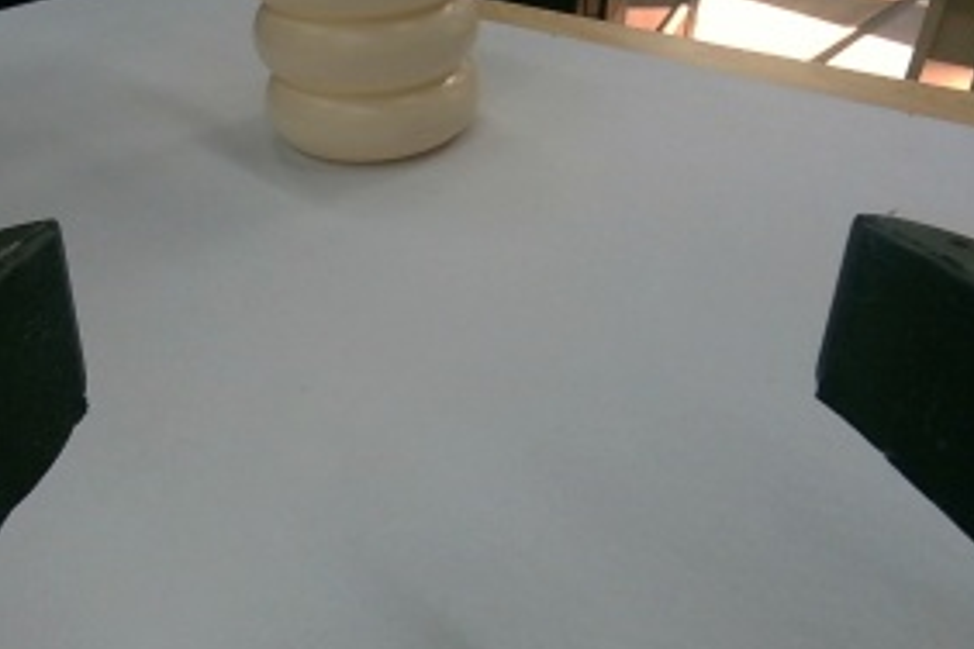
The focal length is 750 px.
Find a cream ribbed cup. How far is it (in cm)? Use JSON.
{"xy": [367, 18], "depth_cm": 30.1}
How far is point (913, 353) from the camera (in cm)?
7.7
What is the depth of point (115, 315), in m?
0.259
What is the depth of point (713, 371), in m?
0.218
